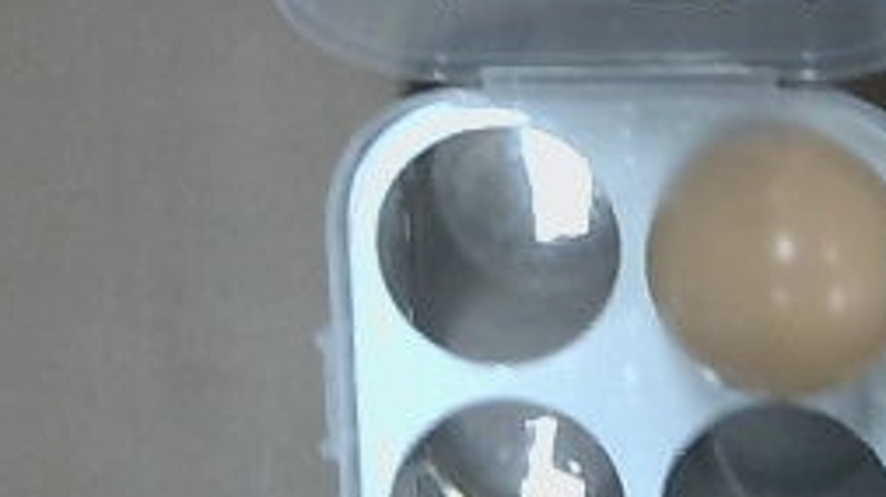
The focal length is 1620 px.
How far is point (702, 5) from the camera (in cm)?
27.7
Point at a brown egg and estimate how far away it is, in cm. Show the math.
Location: (779, 239)
Edges: (688, 169), (878, 360)
Size in the image = √((878 − 688)² + (360 − 169)²) = 269 px
True size ≈ 4.0 cm
Depth = focal length × true size ÷ size in the image = 1620 × 4.0 ÷ 269 = 24.1 cm
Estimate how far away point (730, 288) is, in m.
0.238
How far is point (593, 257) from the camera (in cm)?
27.8
